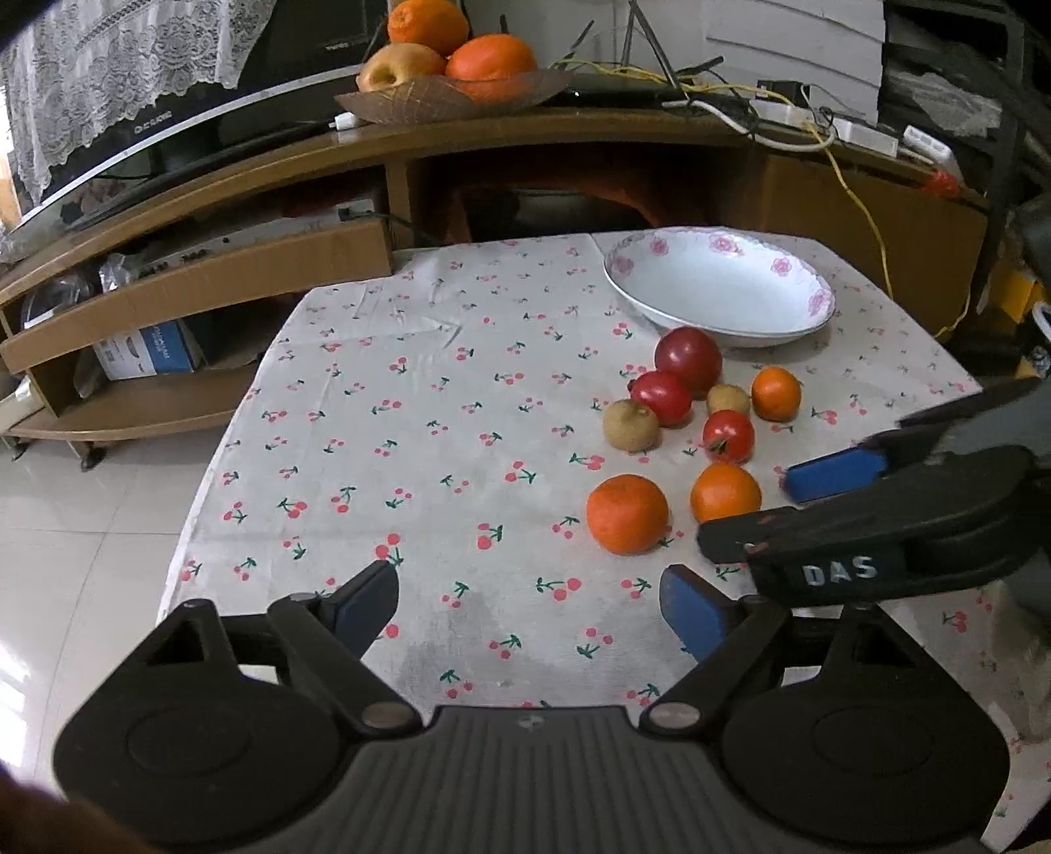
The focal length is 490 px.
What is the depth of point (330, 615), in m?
0.10
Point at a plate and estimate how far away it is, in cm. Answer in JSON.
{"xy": [724, 283], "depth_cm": 37.6}
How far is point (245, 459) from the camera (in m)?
0.26
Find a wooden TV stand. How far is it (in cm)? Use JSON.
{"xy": [742, 185], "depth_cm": 50.6}
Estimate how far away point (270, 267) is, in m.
0.41
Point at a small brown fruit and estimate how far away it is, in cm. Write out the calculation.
Position in the image: (629, 422)
Edge pixels: (603, 425), (659, 425)
Apparent size = 659 - 603 = 56 px
Physical size ~ 3.0 cm
Distance from the camera = focal length * physical size / apparent size = 490 * 3.0 / 56 = 26.2 cm
